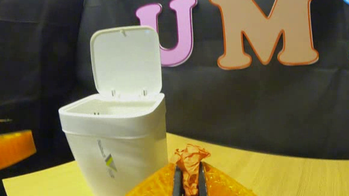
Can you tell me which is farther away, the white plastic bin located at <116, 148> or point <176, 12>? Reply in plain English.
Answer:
Comparing how far the white plastic bin located at <116, 148> and point <176, 12> are from the camera, the farther is point <176, 12>.
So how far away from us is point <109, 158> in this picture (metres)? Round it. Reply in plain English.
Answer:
The distance from the camera to point <109, 158> is 0.31 metres.
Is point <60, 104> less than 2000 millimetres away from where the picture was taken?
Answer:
Yes
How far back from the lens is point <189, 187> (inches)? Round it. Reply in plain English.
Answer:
Looking through the camera, point <189, 187> is about 5 inches away.
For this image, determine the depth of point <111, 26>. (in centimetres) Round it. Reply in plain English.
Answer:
The range from the camera to point <111, 26> is 86 centimetres.
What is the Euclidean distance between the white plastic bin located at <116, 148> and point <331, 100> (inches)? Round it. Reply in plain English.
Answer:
Point <331, 100> lies at a distance from the white plastic bin located at <116, 148> of about 24 inches.
